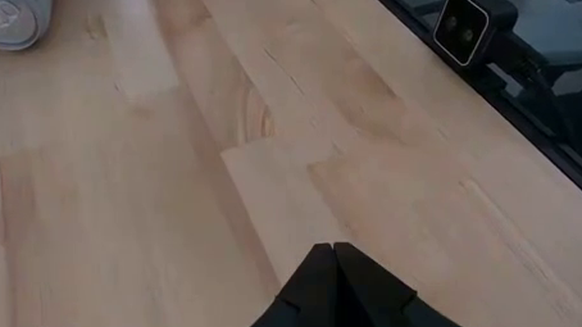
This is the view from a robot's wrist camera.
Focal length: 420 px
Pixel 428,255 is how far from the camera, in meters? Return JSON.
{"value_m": 0.232}
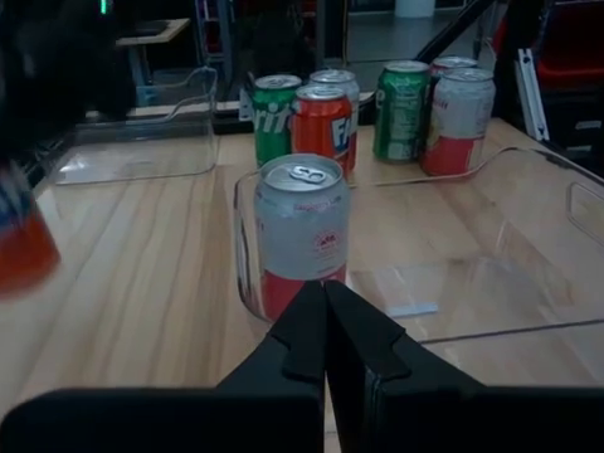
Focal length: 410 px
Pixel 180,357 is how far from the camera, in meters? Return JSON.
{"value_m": 0.298}
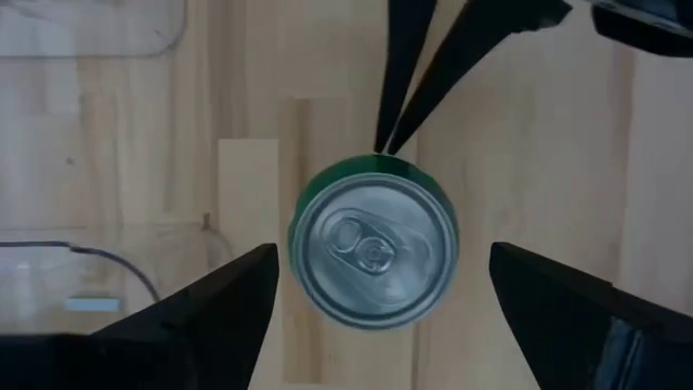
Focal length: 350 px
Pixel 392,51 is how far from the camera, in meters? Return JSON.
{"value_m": 0.133}
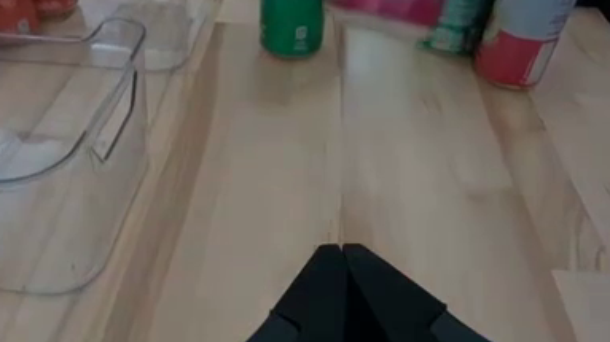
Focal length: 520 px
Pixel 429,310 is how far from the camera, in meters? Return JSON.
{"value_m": 0.074}
